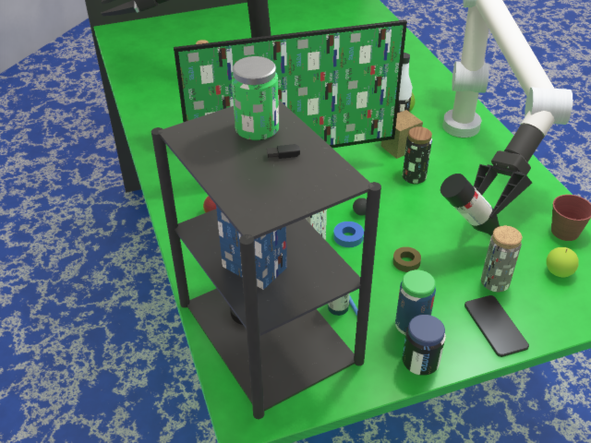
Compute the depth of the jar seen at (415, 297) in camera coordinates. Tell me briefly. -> Roughly 1.38 m.
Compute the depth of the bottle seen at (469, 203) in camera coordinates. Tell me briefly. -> Roughly 1.51 m.
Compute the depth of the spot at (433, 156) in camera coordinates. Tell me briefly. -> Roughly 1.91 m.
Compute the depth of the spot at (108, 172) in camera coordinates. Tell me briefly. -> Roughly 3.06 m.
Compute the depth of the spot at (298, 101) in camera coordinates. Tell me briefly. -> Roughly 1.68 m.
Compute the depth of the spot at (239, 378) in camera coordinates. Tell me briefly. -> Roughly 1.38 m.
